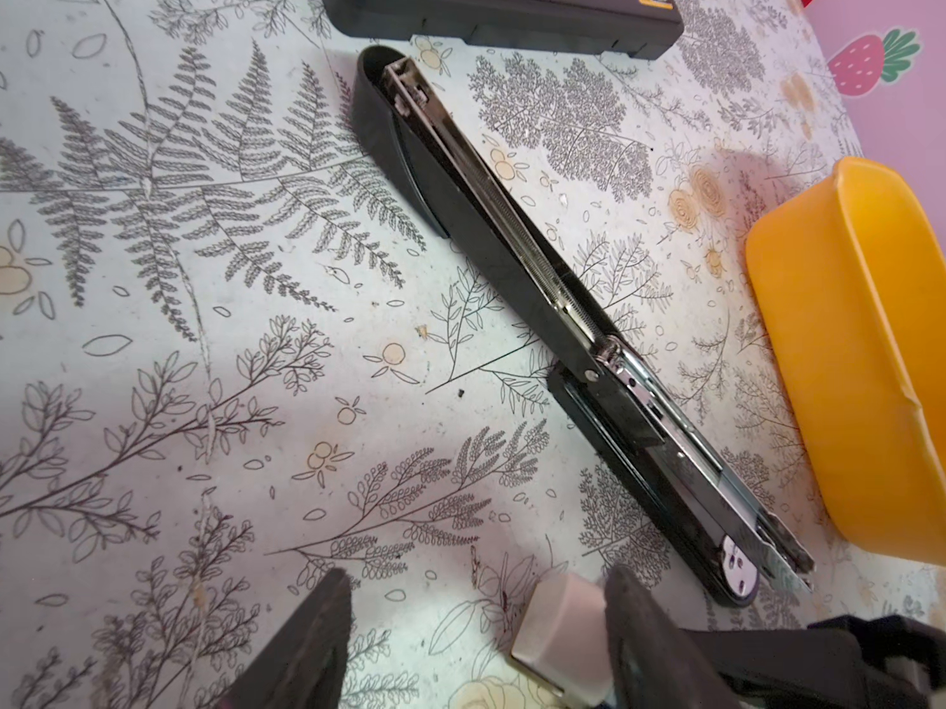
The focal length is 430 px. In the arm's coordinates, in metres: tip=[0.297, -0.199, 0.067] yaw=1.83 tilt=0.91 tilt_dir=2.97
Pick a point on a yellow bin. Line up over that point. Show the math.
Yellow bin: at (915, 456)
Where the gripper would land: (393, 562)
Gap right in the image ~ 0.264 m
Gap up in the image ~ 0.037 m
Image right, in the arm's axes = (cos(yaw), sin(yaw)) = (cos(1.83), sin(1.83)) = (-0.256, 0.967)
Image up, in the arm's axes = (-sin(yaw), cos(yaw)) = (-0.967, -0.256)
Move = gap right * image right + gap up * image up = 0.264 * (-0.256, 0.967) + 0.037 * (-0.967, -0.256) = (-0.103, 0.246) m
New position = tip + move = (0.297, -0.199) + (-0.103, 0.246) = (0.194, 0.047) m
Distance to move = sqrt((-0.103)**2 + 0.246**2) = 0.267 m
Lined up before the move (within 0.02 m)? 0.267 >= 0.02, so no
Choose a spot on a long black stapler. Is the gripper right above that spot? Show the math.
Long black stapler: at (729, 538)
Where the gripper would land: (393, 562)
Gap right in the image ~ 0.154 m
Gap up in the image ~ 0.002 m
Image right, in the arm's axes = (cos(yaw), sin(yaw)) = (cos(1.83), sin(1.83)) = (-0.256, 0.967)
Image up, in the arm's axes = (-sin(yaw), cos(yaw)) = (-0.967, -0.256)
Move = gap right * image right + gap up * image up = 0.154 * (-0.256, 0.967) + 0.002 * (-0.967, -0.256) = (-0.041, 0.148) m
New position = tip + move = (0.297, -0.199) + (-0.041, 0.148) = (0.256, -0.051) m
Distance to move = sqrt((-0.041)**2 + 0.148**2) = 0.154 m
Lined up (within 0.02 m)? 0.154 >= 0.02, so no
